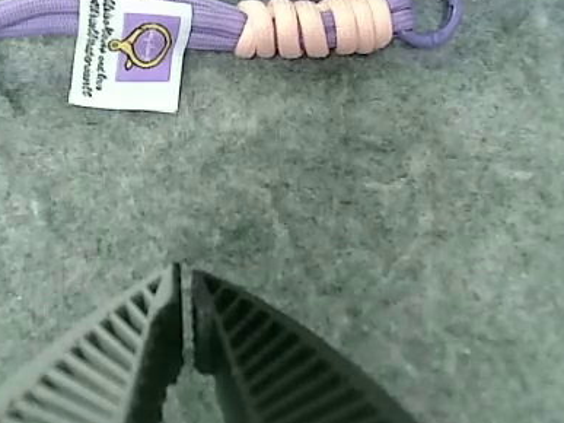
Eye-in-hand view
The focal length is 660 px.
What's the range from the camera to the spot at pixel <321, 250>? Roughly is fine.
Roughly 0.17 m from the viewpoint.
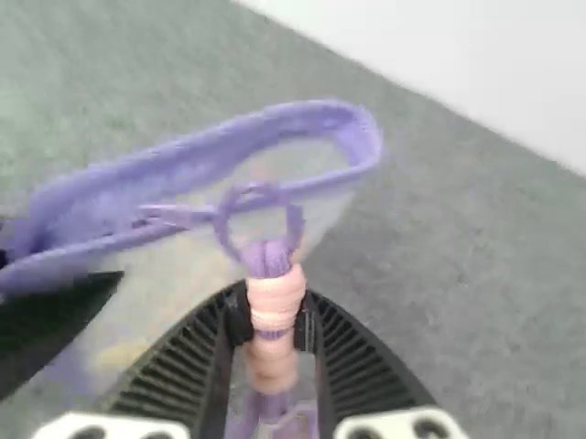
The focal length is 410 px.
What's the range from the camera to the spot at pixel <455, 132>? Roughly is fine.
Roughly 0.48 m from the viewpoint.
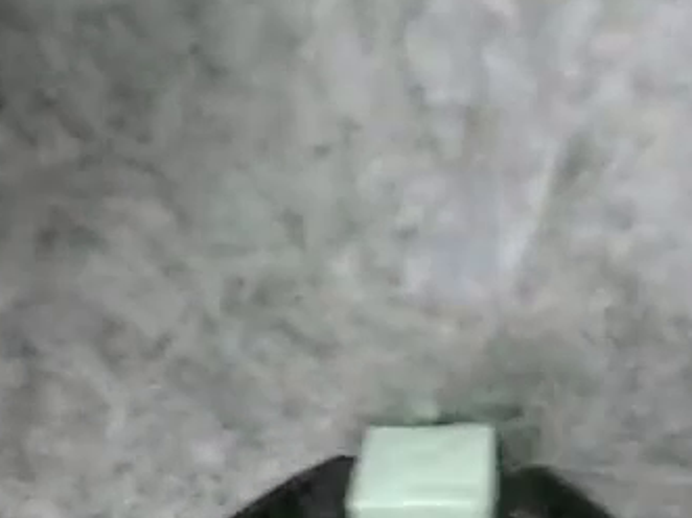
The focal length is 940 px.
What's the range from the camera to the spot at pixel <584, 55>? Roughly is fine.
Roughly 0.10 m from the viewpoint.
